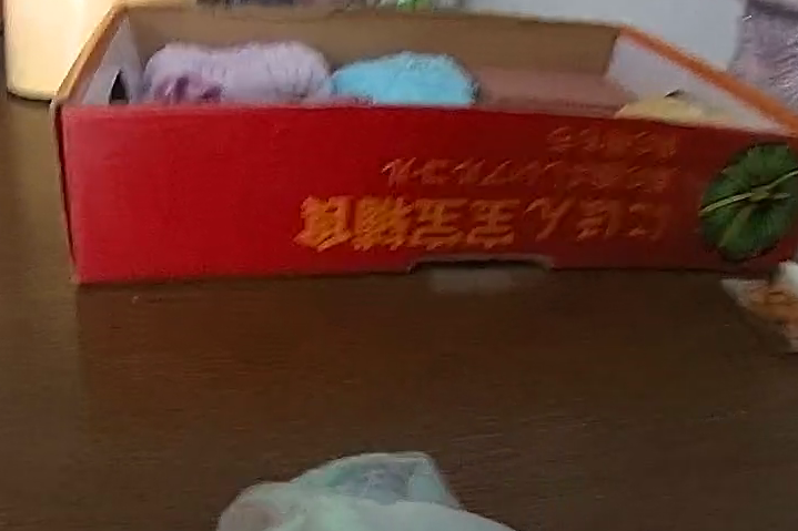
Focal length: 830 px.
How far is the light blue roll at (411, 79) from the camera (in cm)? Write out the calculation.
True size ~ 8.2 cm
Endpoints: (331, 79), (473, 79)
Size in pixels = 473 - 331 = 142 px
Distance = focal length * true size / size in pixels = 830 * 8.2 / 142 = 47.9 cm
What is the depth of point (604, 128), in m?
0.31
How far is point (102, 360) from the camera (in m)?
0.26
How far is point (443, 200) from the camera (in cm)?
30.9
